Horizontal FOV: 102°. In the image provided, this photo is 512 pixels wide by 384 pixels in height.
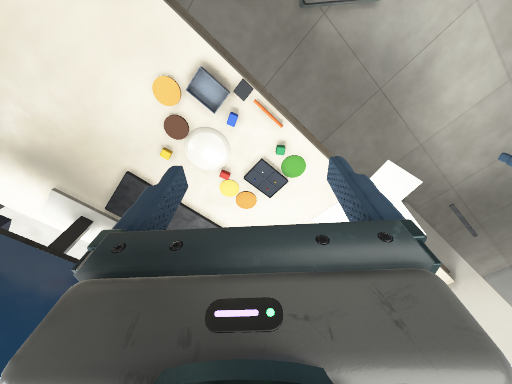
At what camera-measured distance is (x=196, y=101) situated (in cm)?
75.4

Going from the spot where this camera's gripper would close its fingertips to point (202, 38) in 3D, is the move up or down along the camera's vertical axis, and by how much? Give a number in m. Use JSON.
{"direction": "up", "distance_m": 0.465}

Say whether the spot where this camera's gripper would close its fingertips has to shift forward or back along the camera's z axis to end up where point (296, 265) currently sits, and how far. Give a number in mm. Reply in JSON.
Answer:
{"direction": "back", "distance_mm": 100}

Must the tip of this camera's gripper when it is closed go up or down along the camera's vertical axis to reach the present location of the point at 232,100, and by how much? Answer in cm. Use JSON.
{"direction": "up", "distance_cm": 31.5}

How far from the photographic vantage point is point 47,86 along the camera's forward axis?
2.389 ft

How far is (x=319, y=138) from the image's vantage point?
1607mm

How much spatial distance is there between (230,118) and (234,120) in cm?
1.6

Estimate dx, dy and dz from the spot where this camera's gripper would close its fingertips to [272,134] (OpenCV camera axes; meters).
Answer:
(0.065, -0.211, 0.657)

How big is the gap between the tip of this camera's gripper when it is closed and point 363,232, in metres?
0.10

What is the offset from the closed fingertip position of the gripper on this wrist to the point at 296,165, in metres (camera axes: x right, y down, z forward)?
(0.173, -0.098, 0.725)

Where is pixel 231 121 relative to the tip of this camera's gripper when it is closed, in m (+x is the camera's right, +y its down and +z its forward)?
(-0.090, -0.244, 0.602)

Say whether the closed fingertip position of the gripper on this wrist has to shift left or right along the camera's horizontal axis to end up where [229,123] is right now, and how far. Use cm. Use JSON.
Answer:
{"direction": "left", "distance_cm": 9.8}

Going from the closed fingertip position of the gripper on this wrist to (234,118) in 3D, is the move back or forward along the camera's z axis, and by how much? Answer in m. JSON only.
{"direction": "forward", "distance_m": 0.596}

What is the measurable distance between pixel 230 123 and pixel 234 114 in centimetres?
3.5

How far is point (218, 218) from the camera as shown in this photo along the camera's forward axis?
3.484 ft

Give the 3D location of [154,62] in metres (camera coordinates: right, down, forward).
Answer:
(-0.335, -0.427, 0.688)

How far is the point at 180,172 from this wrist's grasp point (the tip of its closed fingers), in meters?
0.06

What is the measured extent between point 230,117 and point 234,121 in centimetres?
2.0

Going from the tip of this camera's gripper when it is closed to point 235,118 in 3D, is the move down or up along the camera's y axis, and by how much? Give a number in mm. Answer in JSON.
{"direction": "up", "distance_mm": 253}

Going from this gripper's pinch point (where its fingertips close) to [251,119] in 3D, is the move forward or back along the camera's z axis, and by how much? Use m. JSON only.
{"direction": "forward", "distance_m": 0.625}
